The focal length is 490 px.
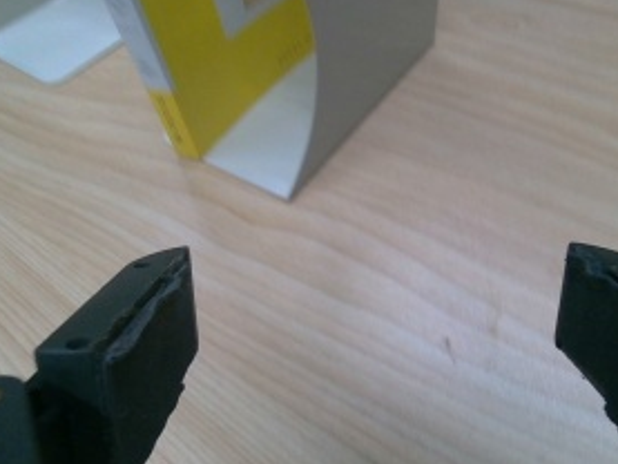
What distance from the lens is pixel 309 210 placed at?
0.688 ft

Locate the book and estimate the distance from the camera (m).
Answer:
(221, 59), 0.225 m

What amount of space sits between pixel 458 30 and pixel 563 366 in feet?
0.653

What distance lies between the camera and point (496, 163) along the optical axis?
0.697 feet

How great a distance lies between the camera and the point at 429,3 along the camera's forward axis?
9.65 inches

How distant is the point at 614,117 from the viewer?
8.68 inches

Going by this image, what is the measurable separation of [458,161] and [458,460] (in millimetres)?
126

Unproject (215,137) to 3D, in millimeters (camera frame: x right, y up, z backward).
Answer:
(-45, 46, -239)

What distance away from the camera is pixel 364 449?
0.151 metres

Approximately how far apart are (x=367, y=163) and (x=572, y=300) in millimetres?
142

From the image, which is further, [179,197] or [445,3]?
[445,3]

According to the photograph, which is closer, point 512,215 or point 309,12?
point 309,12

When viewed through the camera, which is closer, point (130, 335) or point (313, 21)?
point (130, 335)

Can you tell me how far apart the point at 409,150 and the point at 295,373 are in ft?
0.378

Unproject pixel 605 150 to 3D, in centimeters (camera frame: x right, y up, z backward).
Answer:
(13.3, 3.7, -20.9)

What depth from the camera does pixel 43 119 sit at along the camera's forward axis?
0.270 metres

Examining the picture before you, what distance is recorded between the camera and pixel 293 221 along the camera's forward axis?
20.7 cm

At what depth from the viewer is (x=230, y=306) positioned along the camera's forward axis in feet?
0.613
